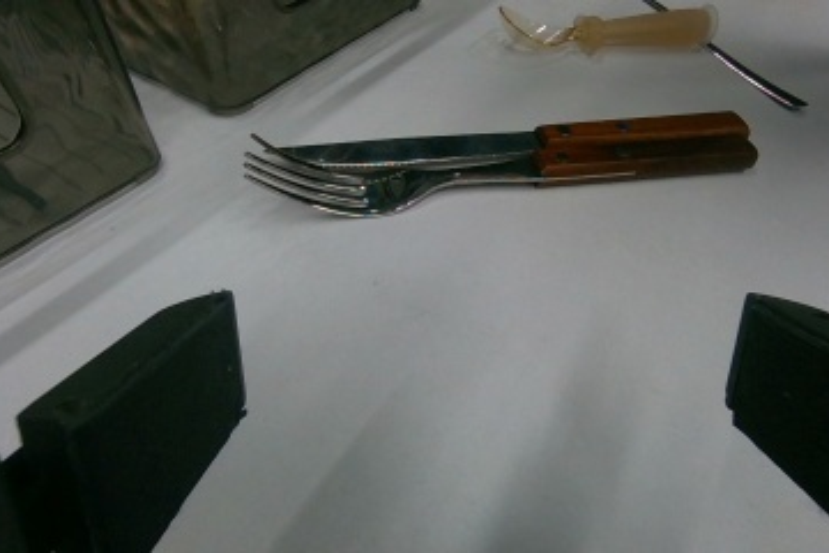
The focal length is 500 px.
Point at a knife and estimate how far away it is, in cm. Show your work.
Position in the image: (466, 150)
Edges: (301, 163), (747, 125)
Apparent size = √((747 - 301)² + (163 - 125)²) = 448 px
Physical size ≈ 18.5 cm
Distance = focal length × physical size / apparent size = 500 × 18.5 / 448 = 20.6 cm
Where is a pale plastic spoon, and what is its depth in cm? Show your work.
Position in the image: (675, 28)
Edges: (510, 30), (715, 28)
Apparent size = √((715 - 510)² + (30 - 28)²) = 205 px
Physical size ≈ 11.6 cm
Distance = focal length × physical size / apparent size = 500 × 11.6 / 205 = 28.3 cm
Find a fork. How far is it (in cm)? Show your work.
Position in the image: (376, 194)
Edges: (245, 176), (671, 176)
Apparent size = 671 - 245 = 426 px
Physical size ≈ 16.8 cm
Distance = focal length × physical size / apparent size = 500 × 16.8 / 426 = 19.7 cm
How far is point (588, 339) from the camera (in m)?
0.15
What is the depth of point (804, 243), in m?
0.19
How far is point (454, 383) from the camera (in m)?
0.14
